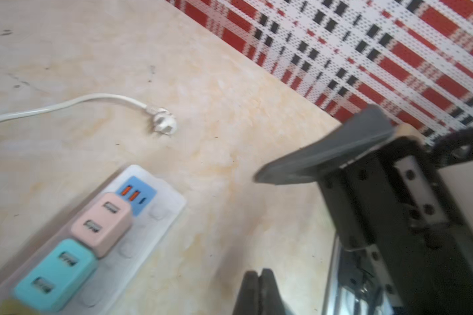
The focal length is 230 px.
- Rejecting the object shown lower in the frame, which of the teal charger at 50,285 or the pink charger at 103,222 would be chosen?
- the pink charger
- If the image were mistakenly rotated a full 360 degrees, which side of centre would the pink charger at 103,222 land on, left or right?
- left
